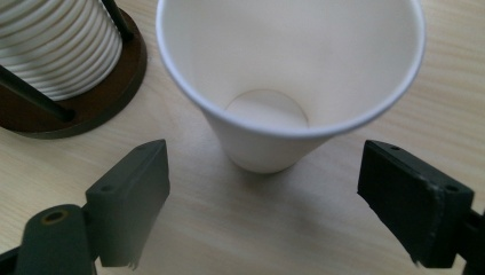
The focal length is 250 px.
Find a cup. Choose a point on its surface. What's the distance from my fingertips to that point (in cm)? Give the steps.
Where the fingertips would meet: at (261, 151), depth ≈ 11.2 cm
Cup: at (292, 69), depth ≈ 13.6 cm
Ahead = object depth - fingertip depth = 13.6 - 11.2 = 2.4 cm
Right of the fingertips ≈ 1.9 cm
Down from the fingertips ≈ -4.4 cm
Straight-line distance = √(ahead² + right² + down²) = √(2.4² + 1.9² + (-4.4)²) = 5.4 cm
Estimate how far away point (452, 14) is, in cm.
18.4
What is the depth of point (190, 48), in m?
0.092
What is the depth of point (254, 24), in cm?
11.3
